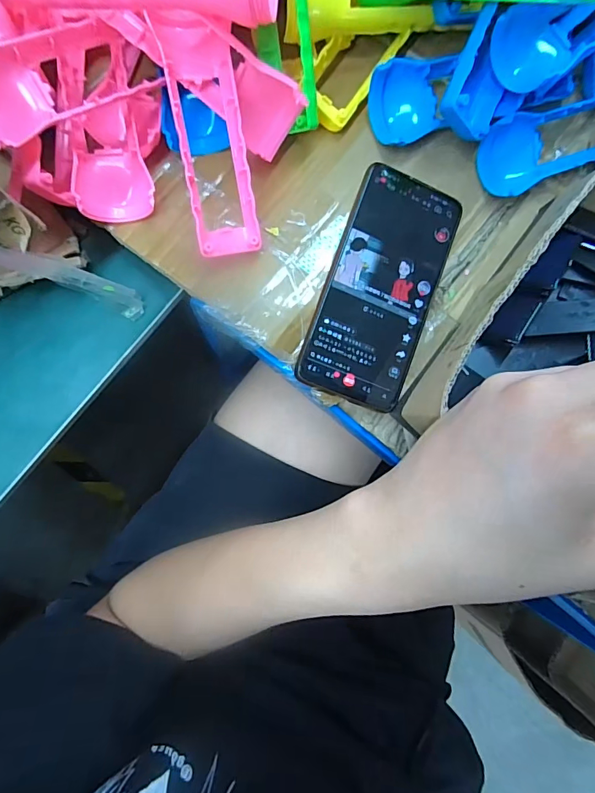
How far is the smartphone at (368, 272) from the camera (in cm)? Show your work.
Edge pixels: (420, 180), (341, 396)
True size across the line of sight ≈ 16.5 cm
Size in pixels = √((420 - 341)² + (396 - 180)²) = 230 px
Focal length ≈ 430 px
Distance = focal length · true size / size in pixels = 430 · 16.5 / 230 = 30.8 cm
